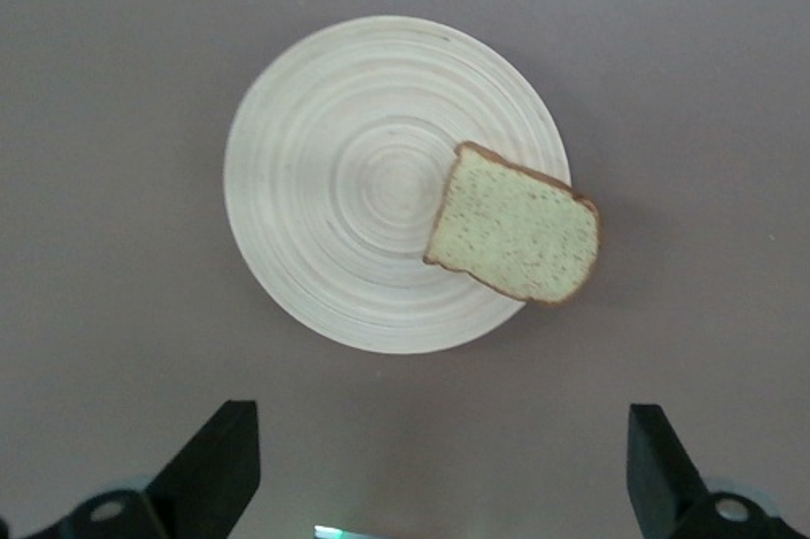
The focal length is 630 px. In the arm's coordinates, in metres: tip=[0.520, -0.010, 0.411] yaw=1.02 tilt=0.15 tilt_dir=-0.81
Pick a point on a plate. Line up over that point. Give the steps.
Plate: pixel (346, 131)
Spot straight below the gripper: (491, 145)
Error right in the picture ≈ -0.128 m
Error up in the picture ≈ 0.013 m
Picture right, in the arm's axes = (cos(yaw), sin(yaw)) = (cos(1.02), sin(1.02)) = (0.523, 0.852)
Picture up, in the arm's axes = (-sin(yaw), cos(yaw)) = (-0.852, 0.523)
Move = error right × picture right + error up × picture up = -0.128 × (0.523, 0.852) + 0.013 × (-0.852, 0.523) = (-0.078, -0.102) m
New position = tip + move = (0.520, -0.010) + (-0.078, -0.102) = (0.442, -0.112) m
Distance to move = √((-0.078)² + (-0.102)²) = 0.128 m
Already lined up (within 0.02 m)? 0.128 ≥ 0.02, so no
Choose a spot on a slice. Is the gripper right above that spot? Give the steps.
Slice: pixel (515, 228)
Spot straight below the gripper: (491, 145)
Error right in the picture ≈ 0.020 m
Error up in the picture ≈ -0.065 m
Picture right, in the arm's axes = (cos(yaw), sin(yaw)) = (cos(1.02), sin(1.02)) = (0.523, 0.852)
Picture up, in the arm's axes = (-sin(yaw), cos(yaw)) = (-0.852, 0.523)
Move = error right × picture right + error up × picture up = 0.020 × (0.523, 0.852) + (-0.065) × (-0.852, 0.523) = (0.066, -0.017) m
New position = tip + move = (0.520, -0.010) + (0.066, -0.017) = (0.586, -0.027) m
Distance to move = √(0.066² + (-0.017)²) = 0.068 m
Lined up (within 0.02 m)? 0.068 ≥ 0.02, so no
